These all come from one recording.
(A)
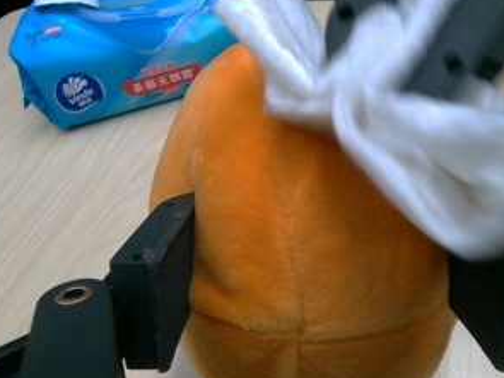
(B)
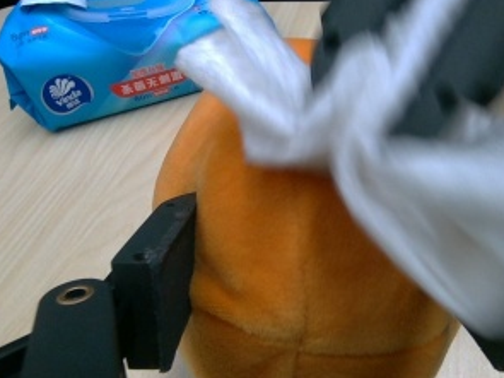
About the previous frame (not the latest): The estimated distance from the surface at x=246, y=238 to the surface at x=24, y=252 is 21 cm.
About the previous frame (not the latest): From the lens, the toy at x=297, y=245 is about 8 cm away.
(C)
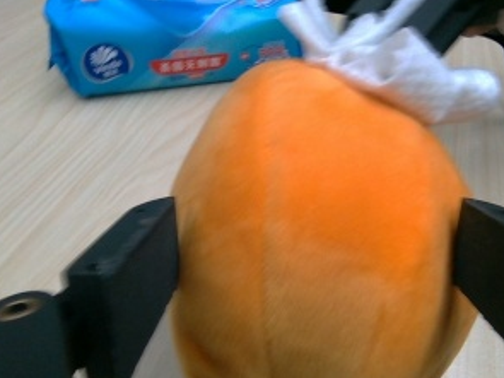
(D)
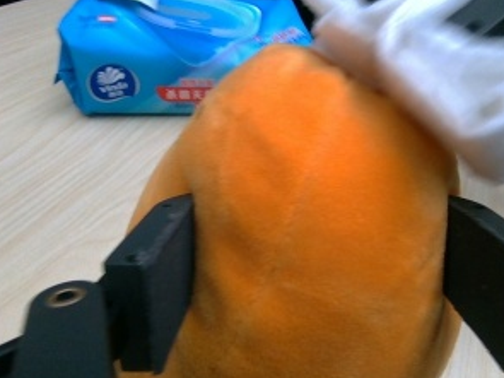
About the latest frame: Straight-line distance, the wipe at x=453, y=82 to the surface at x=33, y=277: 21 cm.
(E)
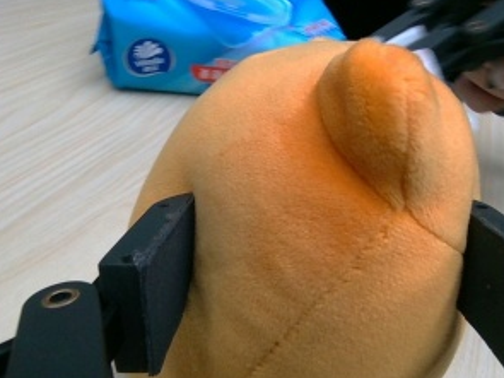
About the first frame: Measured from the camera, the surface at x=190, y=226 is 8 cm away.
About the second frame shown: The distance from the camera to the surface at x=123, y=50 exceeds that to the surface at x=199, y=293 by 19 cm.
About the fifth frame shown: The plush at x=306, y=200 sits 7 cm from the camera.
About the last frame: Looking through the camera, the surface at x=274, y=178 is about 8 cm away.
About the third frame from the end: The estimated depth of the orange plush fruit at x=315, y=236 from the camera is 8 cm.
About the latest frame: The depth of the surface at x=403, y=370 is 7 cm.
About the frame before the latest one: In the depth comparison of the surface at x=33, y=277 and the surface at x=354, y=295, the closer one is the surface at x=354, y=295.
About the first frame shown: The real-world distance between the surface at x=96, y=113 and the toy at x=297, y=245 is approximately 27 cm.
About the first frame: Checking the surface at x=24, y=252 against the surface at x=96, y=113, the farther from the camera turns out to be the surface at x=96, y=113.
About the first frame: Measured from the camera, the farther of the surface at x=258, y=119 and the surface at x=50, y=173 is the surface at x=50, y=173.
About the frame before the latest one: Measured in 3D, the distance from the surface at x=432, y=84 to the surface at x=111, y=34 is 26 cm.
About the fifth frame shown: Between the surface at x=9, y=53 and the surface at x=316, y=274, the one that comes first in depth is the surface at x=316, y=274.
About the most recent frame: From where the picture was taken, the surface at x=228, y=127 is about 9 cm away.
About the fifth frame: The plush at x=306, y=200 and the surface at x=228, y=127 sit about 3 cm from each other.
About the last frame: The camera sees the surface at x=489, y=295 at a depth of 7 cm.
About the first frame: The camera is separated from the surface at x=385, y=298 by 8 cm.
